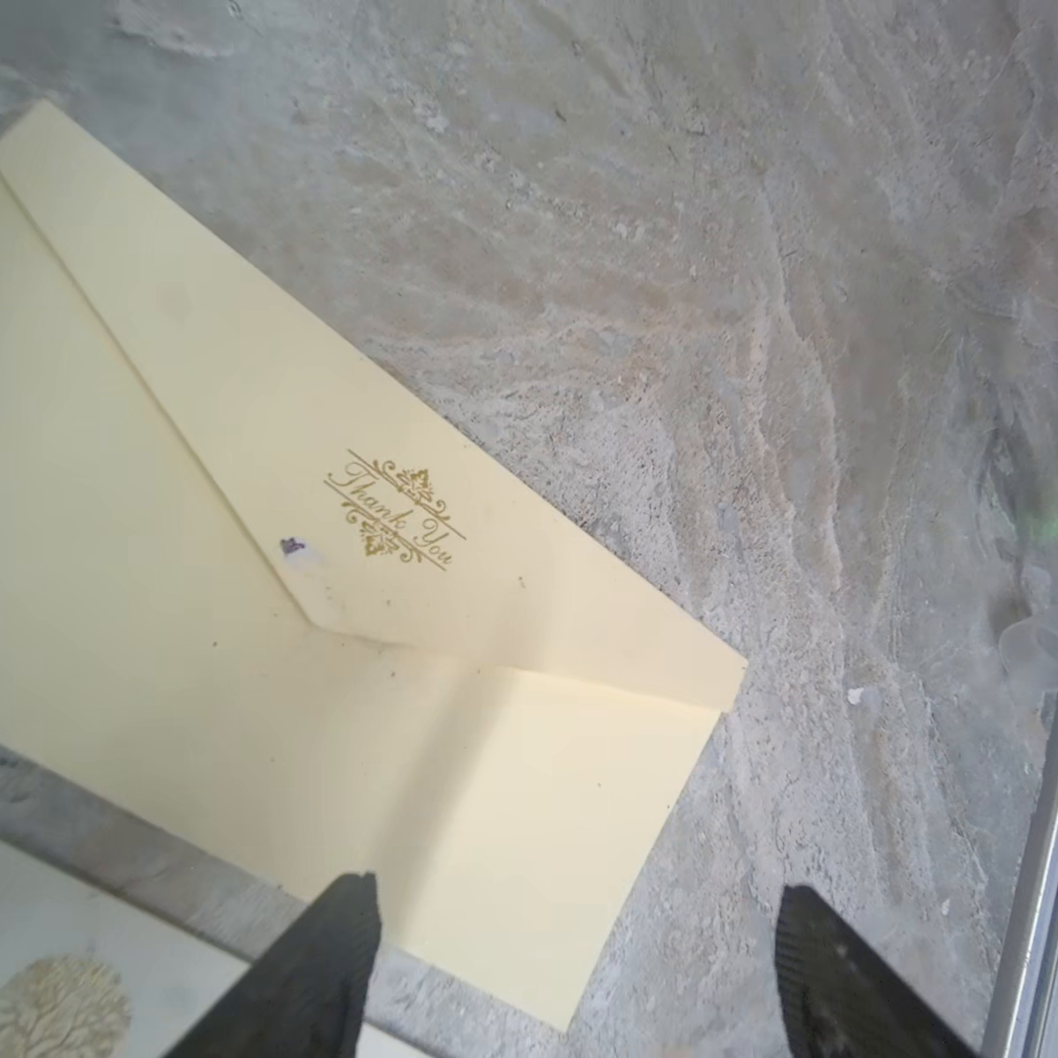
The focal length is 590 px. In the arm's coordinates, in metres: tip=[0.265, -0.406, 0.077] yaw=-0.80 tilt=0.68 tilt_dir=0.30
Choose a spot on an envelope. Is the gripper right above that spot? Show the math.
Envelope: pixel (122, 519)
Where the gripper would land: (484, 800)
Error right in the picture ≈ -0.084 m
Error up in the picture ≈ 0.065 m
Picture right, in the arm's axes = (cos(yaw), sin(yaw)) = (cos(-0.80), sin(-0.80)) = (0.697, -0.717)
Picture up, in the arm's axes = (-sin(yaw), cos(yaw)) = (0.717, 0.697)
Move = error right · picture right + error up · picture up = -0.084 · (0.697, -0.717) + 0.065 · (0.717, 0.697) = (-0.012, 0.106) m
Goal = tip + move = (0.265, -0.406) + (-0.012, 0.106) = (0.253, -0.300) m
Distance to move = √((-0.012)² + 0.106²) = 0.107 m
Lined up (within 0.02 m)? 0.107 ≥ 0.02, so no
